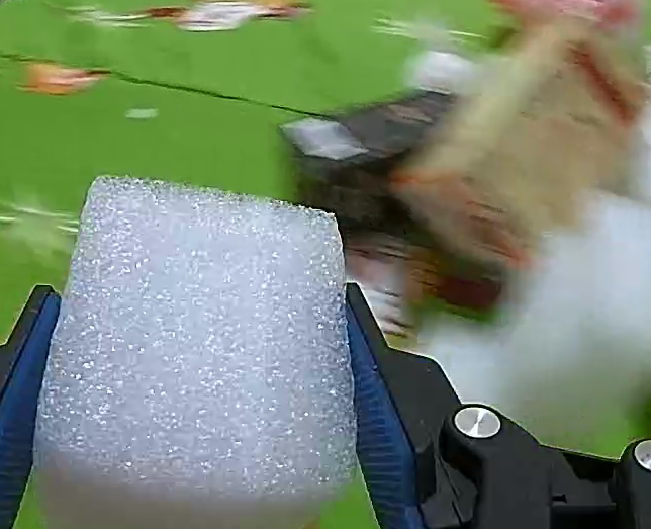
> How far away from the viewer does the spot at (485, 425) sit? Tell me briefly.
85 mm, roughly.
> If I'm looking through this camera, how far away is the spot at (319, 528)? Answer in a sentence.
I'd say 182 mm.
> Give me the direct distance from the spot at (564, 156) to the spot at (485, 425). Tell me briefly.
About 155 mm, straight-line.
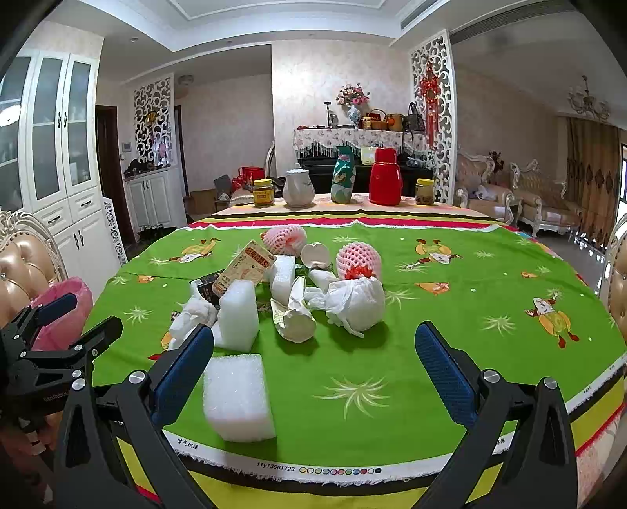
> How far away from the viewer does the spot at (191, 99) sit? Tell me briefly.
3138 mm, roughly.
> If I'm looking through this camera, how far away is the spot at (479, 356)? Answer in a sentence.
I'd say 245 mm.
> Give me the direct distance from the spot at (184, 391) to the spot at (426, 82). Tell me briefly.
About 3187 mm, straight-line.
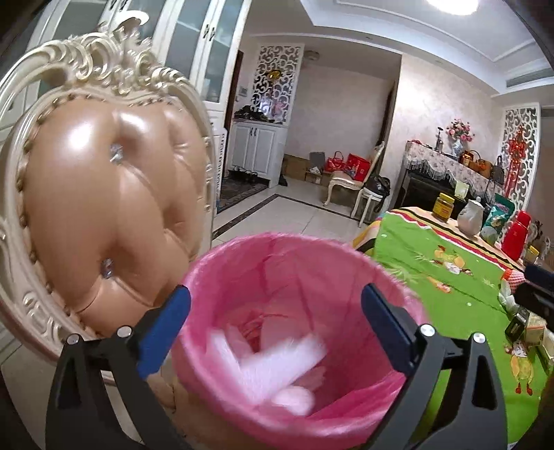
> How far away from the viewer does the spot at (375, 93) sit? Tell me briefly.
2937 mm, roughly.
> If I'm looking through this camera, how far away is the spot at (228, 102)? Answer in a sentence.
I'd say 2744 mm.
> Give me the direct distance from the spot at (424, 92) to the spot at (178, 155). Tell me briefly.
About 3074 mm, straight-line.
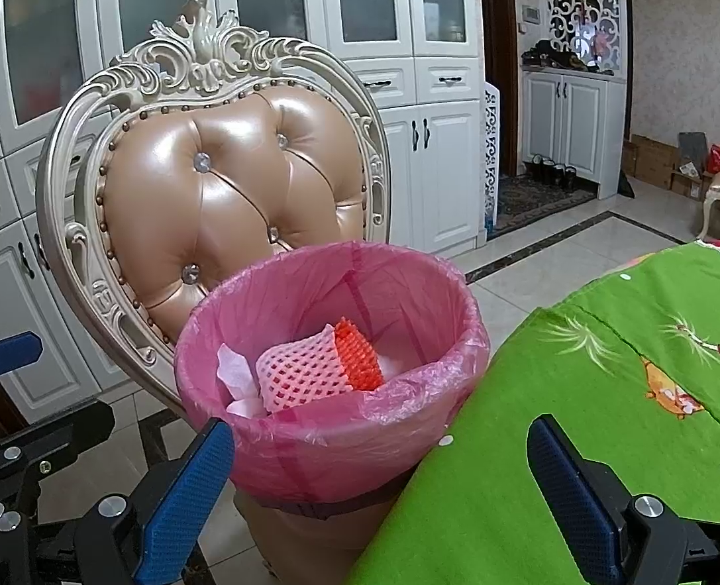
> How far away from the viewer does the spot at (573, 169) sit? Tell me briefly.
2814 mm, roughly.
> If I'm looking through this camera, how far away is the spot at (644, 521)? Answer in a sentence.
I'd say 55 mm.
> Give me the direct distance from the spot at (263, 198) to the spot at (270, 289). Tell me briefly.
About 146 mm, straight-line.
